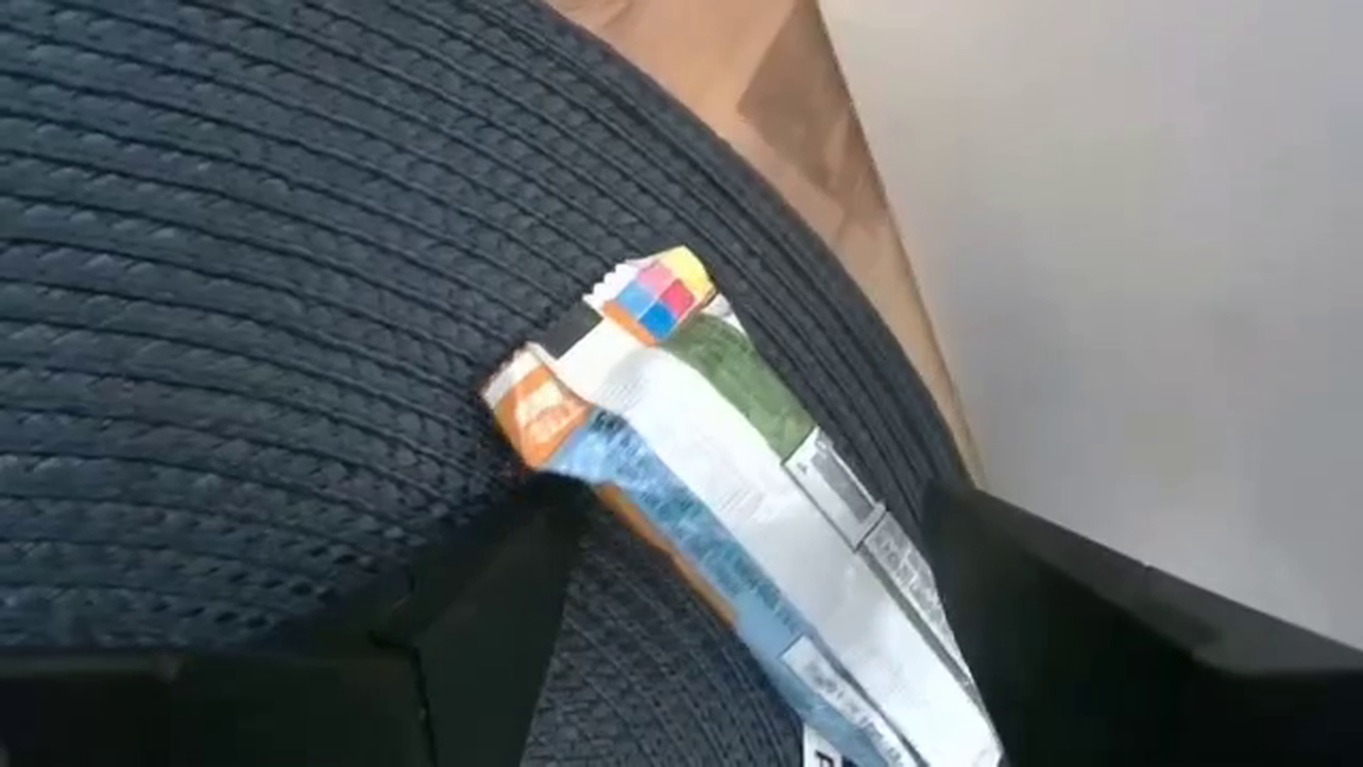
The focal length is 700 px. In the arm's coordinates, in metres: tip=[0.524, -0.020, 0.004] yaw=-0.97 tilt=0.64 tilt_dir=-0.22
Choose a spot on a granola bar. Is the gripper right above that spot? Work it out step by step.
Granola bar: at (727, 512)
Going straight down, the gripper lands at: (750, 506)
Error right in the picture ≈ -0.009 m
Error up in the picture ≈ 0.000 m
Picture right, in the arm's axes = (cos(yaw), sin(yaw)) = (cos(-0.97), sin(-0.97)) = (0.565, -0.825)
Picture up, in the arm's axes = (-sin(yaw), cos(yaw)) = (0.825, 0.565)
Move = error right * picture right + error up * picture up = -0.009 * (0.565, -0.825) + 0.000 * (0.825, 0.565) = (-0.005, 0.007) m
New position = tip + move = (0.524, -0.020) + (-0.005, 0.007) = (0.519, -0.013) m
Length of the move = sqrt((-0.005)^2 + 0.007^2) = 0.009 m
Lined up (within 0.02 m)? 0.009 < 0.02, so yes
